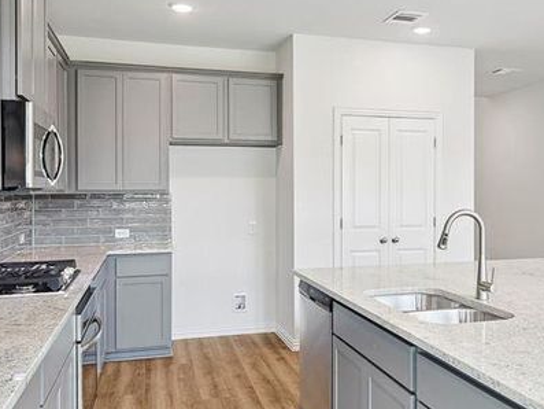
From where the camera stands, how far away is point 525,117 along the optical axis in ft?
21.9

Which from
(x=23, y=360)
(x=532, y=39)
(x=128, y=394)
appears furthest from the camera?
(x=532, y=39)

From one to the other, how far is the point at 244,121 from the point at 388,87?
4.20 feet

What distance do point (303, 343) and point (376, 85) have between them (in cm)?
256

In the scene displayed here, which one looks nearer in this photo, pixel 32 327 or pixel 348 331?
pixel 32 327

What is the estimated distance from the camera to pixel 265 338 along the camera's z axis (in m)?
5.11

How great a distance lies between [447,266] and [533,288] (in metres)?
0.76

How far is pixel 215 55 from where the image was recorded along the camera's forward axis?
5150 mm

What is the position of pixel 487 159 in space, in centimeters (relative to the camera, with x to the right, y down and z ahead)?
(300, -62, 754)

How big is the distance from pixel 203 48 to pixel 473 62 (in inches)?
97.1

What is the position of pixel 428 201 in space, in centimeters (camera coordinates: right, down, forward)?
(141, -3, 492)

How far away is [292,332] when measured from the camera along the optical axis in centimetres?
473

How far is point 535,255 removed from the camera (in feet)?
21.2

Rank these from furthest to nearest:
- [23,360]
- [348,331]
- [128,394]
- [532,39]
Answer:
1. [532,39]
2. [128,394]
3. [348,331]
4. [23,360]

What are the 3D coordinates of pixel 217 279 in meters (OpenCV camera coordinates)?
(-0.47, 0.68, 5.23)

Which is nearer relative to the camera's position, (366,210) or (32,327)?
(32,327)

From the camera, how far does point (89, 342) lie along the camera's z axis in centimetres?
271

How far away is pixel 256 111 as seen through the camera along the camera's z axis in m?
4.90

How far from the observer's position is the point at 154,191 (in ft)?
16.1

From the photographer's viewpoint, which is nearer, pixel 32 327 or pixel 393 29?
pixel 32 327

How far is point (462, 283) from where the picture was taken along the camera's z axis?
2.52m

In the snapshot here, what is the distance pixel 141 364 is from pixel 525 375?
365 centimetres

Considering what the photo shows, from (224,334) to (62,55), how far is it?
2683mm
